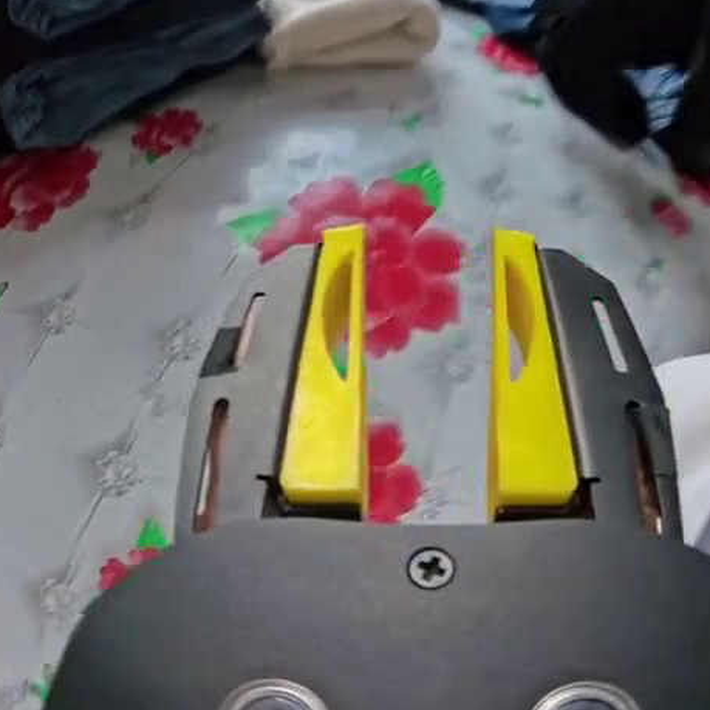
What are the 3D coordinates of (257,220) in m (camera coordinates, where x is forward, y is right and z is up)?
(0.419, -0.100, 0.129)

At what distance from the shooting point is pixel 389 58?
1.724ft

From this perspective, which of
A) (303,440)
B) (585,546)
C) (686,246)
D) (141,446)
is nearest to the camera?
(585,546)

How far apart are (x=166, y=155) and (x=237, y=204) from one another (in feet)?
0.371

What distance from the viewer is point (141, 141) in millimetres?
433

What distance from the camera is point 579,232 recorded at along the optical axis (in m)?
0.478

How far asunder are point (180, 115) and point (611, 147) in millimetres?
654

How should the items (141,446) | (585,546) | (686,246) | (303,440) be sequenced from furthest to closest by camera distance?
1. (686,246)
2. (141,446)
3. (303,440)
4. (585,546)

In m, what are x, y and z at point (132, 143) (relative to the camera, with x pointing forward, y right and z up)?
(0.431, -0.267, 0.221)

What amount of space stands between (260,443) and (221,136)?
0.477 metres

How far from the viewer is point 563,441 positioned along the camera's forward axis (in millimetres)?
70

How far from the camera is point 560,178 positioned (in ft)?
1.674

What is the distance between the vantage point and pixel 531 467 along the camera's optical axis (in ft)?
0.225

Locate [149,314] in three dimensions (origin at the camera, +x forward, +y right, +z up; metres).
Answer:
(0.370, -0.182, 0.027)

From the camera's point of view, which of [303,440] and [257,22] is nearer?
[303,440]

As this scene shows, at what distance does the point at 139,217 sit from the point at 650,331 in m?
0.576

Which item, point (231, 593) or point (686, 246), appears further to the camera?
point (686, 246)

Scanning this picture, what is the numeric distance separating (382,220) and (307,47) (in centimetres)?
26.6

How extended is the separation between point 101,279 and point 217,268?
0.113 meters

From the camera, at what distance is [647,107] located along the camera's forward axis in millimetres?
533

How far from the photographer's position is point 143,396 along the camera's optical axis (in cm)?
34.5

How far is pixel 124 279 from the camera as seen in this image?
1.235 feet

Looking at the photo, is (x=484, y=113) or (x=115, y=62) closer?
(x=115, y=62)
